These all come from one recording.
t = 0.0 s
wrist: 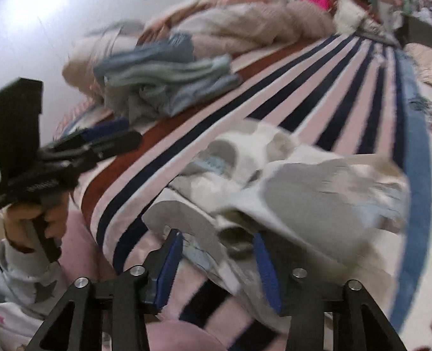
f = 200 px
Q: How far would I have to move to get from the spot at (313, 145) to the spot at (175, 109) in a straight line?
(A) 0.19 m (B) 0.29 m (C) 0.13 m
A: (B) 0.29 m
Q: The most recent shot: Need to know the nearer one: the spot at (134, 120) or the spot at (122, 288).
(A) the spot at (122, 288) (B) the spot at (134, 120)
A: (A) the spot at (122, 288)
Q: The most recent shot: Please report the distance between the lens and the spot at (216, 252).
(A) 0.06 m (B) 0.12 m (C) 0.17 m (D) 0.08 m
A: (C) 0.17 m
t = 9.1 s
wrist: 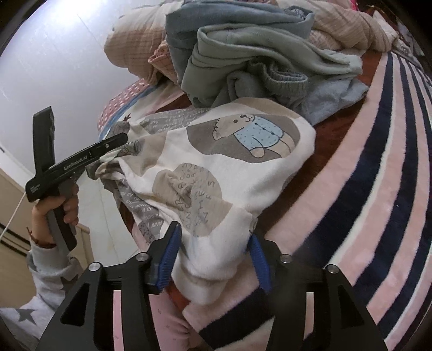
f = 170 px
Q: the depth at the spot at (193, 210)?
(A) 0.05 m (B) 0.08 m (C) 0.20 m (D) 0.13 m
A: (D) 0.13 m
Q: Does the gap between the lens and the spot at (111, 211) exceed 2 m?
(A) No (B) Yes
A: (A) No
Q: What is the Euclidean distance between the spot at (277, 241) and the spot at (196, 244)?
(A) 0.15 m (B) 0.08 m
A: (B) 0.08 m
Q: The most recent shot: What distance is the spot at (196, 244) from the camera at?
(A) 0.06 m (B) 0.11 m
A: (B) 0.11 m
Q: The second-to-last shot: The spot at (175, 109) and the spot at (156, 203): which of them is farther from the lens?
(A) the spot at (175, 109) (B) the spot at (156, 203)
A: (A) the spot at (175, 109)
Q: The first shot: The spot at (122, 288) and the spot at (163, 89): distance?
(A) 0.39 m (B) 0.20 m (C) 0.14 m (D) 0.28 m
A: (A) 0.39 m
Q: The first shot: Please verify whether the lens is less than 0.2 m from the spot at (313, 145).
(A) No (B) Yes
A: (A) No
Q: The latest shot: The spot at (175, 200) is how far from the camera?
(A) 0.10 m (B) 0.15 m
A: (B) 0.15 m
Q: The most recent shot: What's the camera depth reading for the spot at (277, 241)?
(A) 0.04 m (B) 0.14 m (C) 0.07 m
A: (B) 0.14 m
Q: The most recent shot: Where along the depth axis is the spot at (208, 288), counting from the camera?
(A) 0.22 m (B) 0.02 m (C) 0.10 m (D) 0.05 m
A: (C) 0.10 m
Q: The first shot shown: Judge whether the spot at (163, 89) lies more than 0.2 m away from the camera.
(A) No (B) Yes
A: (B) Yes
